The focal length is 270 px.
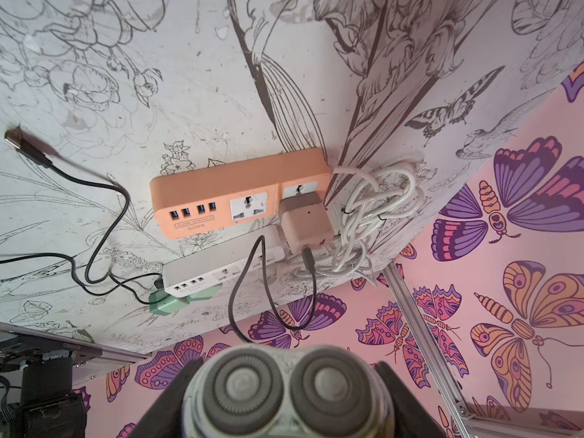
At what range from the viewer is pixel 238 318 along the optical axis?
0.713 metres

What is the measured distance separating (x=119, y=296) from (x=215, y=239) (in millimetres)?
171

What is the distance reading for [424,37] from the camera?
0.680 feet

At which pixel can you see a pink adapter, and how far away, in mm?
(304, 221), 251 mm

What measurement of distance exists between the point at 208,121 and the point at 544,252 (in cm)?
51.4

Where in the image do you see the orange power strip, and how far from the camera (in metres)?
(231, 195), 0.229 metres

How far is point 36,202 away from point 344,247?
381 millimetres

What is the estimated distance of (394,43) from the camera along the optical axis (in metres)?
0.202

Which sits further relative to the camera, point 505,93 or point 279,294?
point 279,294

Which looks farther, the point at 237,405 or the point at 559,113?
the point at 559,113

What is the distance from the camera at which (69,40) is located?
135mm

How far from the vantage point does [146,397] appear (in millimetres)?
671

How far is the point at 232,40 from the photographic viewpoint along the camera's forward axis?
16.2cm

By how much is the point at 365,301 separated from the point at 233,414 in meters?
0.813

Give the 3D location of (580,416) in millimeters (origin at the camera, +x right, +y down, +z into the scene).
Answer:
(454, 292, 431)

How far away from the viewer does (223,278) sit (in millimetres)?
368

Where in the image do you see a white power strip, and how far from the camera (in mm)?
(223,275), 359 mm

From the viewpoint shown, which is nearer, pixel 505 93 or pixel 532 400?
pixel 505 93

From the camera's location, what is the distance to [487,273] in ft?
1.733

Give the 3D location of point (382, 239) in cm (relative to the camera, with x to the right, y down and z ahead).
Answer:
(18.9, 4.0, 57.5)
